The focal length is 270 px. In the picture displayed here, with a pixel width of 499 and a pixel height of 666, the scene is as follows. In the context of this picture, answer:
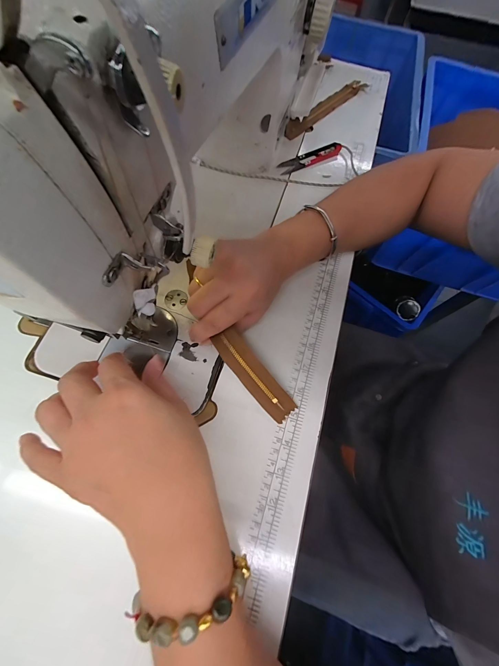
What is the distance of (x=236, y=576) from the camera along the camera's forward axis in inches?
6.31

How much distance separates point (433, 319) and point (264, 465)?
0.903m

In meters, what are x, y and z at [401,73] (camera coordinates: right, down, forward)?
(0.415, -0.708, 0.729)

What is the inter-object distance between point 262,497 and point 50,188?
0.833 feet

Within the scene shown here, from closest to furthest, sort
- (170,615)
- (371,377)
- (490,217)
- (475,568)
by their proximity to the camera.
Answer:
(170,615) < (475,568) < (490,217) < (371,377)

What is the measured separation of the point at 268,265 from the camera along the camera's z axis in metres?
0.249

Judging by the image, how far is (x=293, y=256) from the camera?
0.274 m

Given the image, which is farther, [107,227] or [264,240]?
[264,240]

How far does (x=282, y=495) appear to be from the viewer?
9.30 inches

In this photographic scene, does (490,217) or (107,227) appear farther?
(490,217)

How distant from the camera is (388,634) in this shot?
0.334m

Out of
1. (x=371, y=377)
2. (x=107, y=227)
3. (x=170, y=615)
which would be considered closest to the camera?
(x=107, y=227)

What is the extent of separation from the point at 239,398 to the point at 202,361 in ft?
0.176

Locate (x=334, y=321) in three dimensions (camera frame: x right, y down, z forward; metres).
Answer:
(0.096, -0.013, 0.303)

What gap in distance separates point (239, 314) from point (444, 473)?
21.4 centimetres

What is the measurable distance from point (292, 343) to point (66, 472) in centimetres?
21.6

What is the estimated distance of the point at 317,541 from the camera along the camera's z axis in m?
0.284

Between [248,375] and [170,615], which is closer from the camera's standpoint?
[170,615]

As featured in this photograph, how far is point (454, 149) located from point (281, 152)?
213 millimetres

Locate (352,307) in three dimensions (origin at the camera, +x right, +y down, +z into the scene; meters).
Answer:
(0.316, -0.077, 0.819)

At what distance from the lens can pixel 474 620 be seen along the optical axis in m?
0.163

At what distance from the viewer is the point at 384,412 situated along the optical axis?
1.215 feet

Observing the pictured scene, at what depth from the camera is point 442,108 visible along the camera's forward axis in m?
0.694
